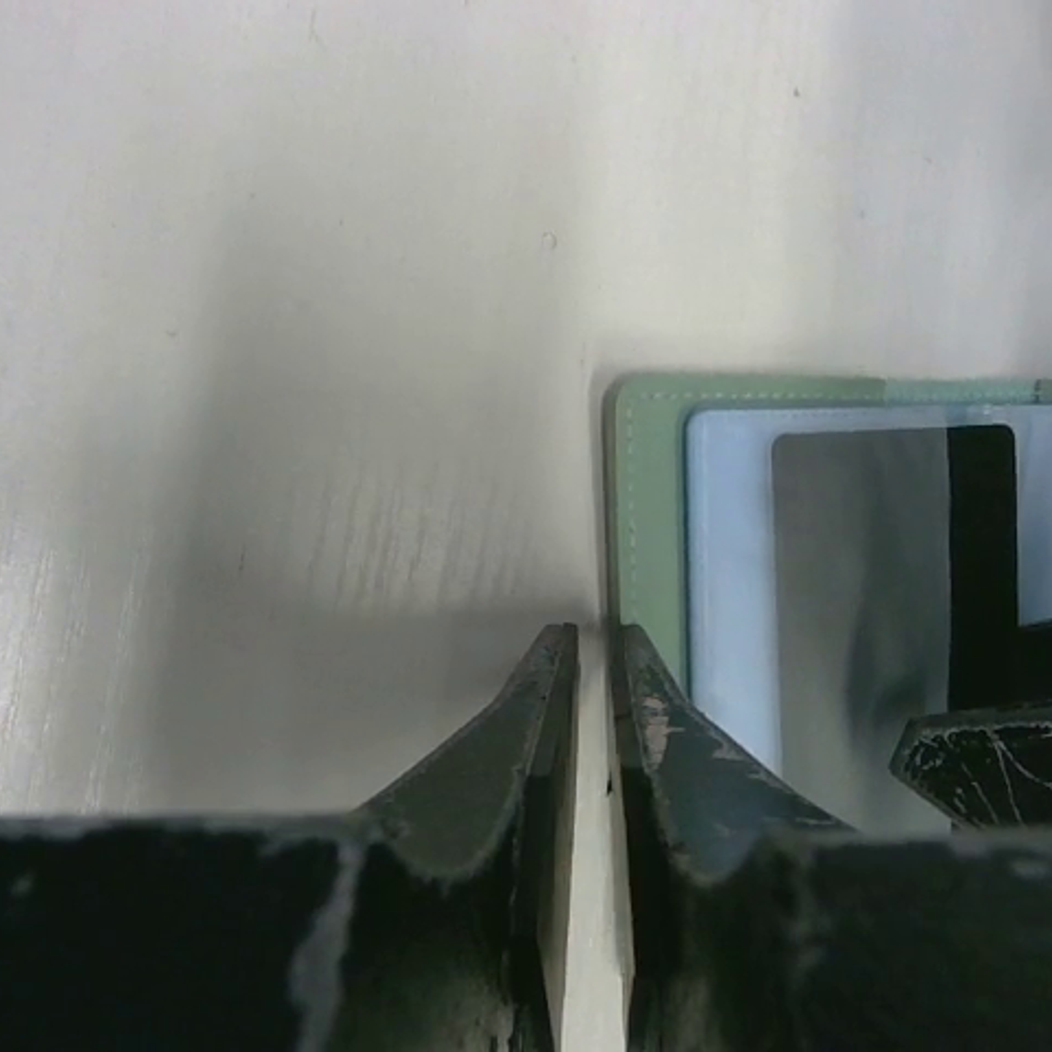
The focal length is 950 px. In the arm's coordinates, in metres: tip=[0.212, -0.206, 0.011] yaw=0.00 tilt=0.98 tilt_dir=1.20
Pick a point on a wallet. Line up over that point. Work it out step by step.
Wallet: at (647, 494)
Going straight down, the gripper lands at: (578, 643)
Offset right in the image ~ 0.011 m
Offset up in the image ~ 0.024 m
Image right, in the arm's axes = (cos(yaw), sin(yaw)) = (cos(0.00), sin(0.00)) = (1.000, 0.000)
Image up, in the arm's axes = (-sin(yaw), cos(yaw)) = (0.000, 1.000)
Move = offset right * image right + offset up * image up = 0.011 * (1.000, 0.000) + 0.024 * (0.000, 1.000) = (0.011, 0.024) m
Goal = tip + move = (0.212, -0.206) + (0.011, 0.024) = (0.223, -0.182) m
Distance to move = sqrt(0.011**2 + 0.024**2) = 0.026 m
Lined up before moving (within 0.02 m)? 0.026 >= 0.02, so no
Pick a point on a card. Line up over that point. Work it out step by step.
Card: at (862, 581)
Going straight down, the gripper lands at: (578, 643)
Offset right in the image ~ 0.055 m
Offset up in the image ~ 0.008 m
Image right, in the arm's axes = (cos(yaw), sin(yaw)) = (cos(0.00), sin(0.00)) = (1.000, 0.000)
Image up, in the arm's axes = (-sin(yaw), cos(yaw)) = (0.000, 1.000)
Move = offset right * image right + offset up * image up = 0.055 * (1.000, 0.000) + 0.008 * (0.000, 1.000) = (0.055, 0.008) m
Goal = tip + move = (0.212, -0.206) + (0.055, 0.008) = (0.267, -0.198) m
Distance to move = sqrt(0.055**2 + 0.008**2) = 0.056 m
Lined up before moving (within 0.02 m)? 0.056 >= 0.02, so no
